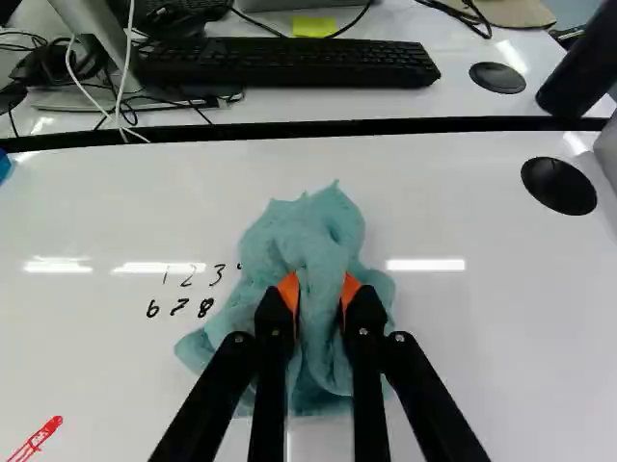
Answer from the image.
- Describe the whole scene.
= A gripper with black arms and orange tips is over a crumpled teal cloth on a glossy white surface. Handwritten black digits and a red mark are on the surface to the left. Behind it, another white surface holds a black keyboard, tangled cables and a yellow sticky note.
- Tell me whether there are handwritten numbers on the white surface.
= Yes, there are.
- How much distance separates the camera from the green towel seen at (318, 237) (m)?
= 0.16
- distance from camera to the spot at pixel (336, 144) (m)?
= 0.30
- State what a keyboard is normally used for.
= Typing on a computer.
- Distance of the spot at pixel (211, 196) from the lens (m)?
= 0.26
